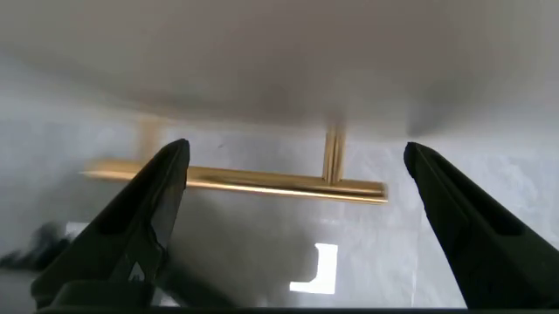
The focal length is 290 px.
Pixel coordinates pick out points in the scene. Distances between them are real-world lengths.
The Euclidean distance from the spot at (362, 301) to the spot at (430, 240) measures 6 cm.
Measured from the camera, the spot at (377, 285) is 20 cm away.
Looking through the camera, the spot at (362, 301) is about 20 cm away.
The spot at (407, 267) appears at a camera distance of 19 cm.
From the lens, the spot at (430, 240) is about 19 cm away.
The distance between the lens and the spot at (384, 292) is 20 cm.
